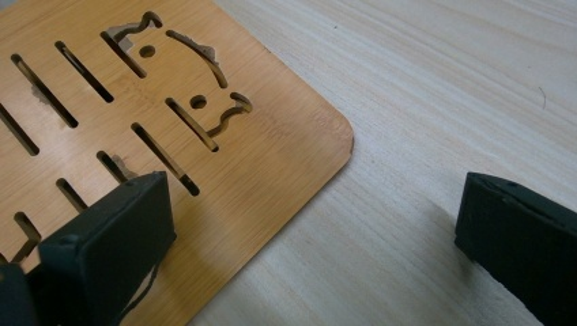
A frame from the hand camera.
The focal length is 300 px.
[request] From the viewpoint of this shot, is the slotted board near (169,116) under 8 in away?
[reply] Yes.
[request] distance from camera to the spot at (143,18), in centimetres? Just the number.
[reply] 12.1
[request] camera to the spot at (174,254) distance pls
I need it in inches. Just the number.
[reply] 3.8
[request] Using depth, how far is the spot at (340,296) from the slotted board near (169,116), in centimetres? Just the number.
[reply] 8.2
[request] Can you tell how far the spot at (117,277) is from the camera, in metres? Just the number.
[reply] 0.060
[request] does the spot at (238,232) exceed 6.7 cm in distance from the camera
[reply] Yes.
